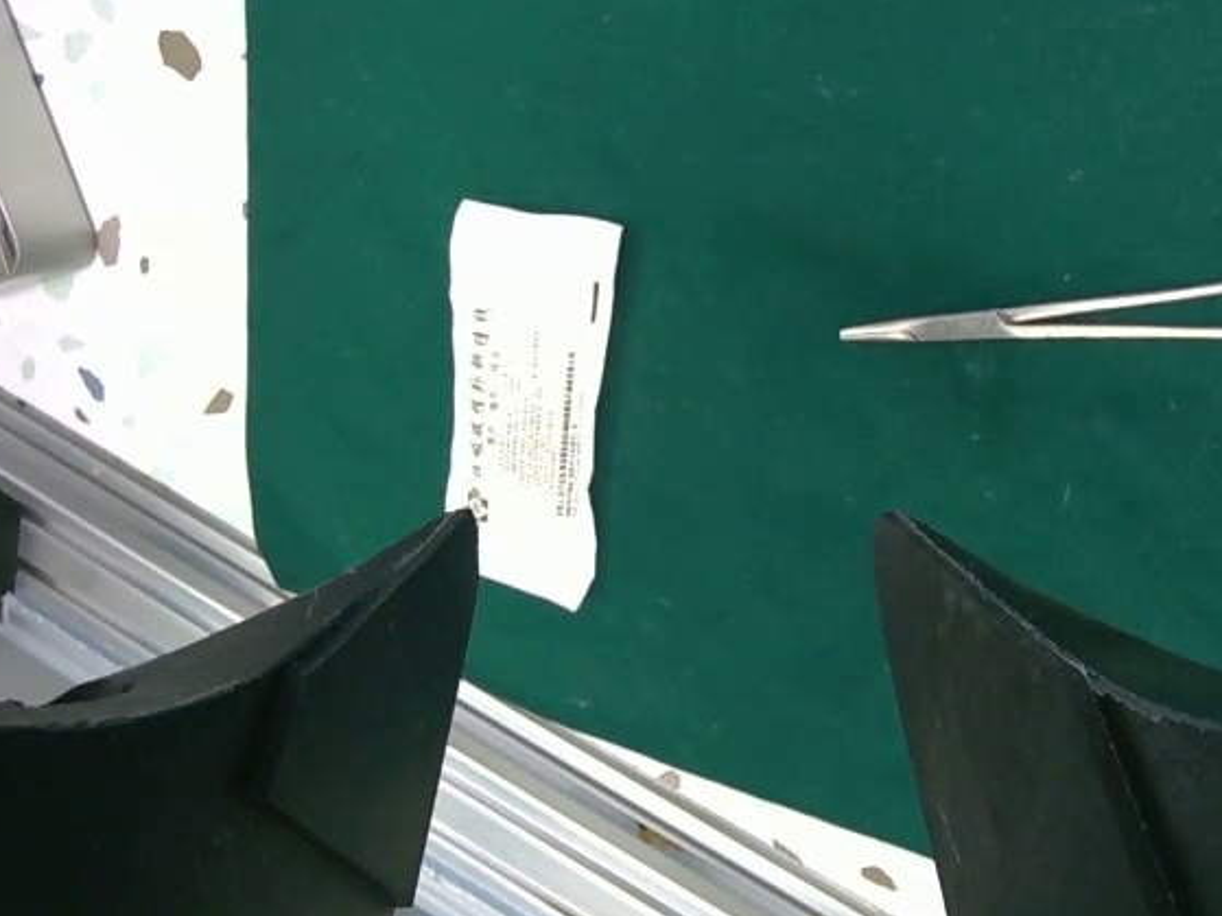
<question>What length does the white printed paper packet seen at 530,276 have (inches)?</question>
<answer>5 in</answer>
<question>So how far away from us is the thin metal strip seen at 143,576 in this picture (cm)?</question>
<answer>37 cm</answer>
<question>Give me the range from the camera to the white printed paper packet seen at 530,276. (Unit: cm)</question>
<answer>26 cm</answer>
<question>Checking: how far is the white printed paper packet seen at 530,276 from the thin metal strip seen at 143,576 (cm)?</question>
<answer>24 cm</answer>
